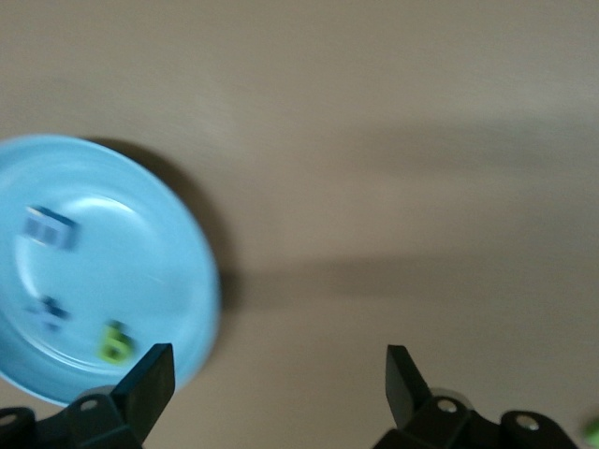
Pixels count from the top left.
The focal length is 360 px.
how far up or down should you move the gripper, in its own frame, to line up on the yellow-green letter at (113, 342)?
down: 0.033 m
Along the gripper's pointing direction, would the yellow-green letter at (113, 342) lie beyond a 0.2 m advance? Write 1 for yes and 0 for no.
0
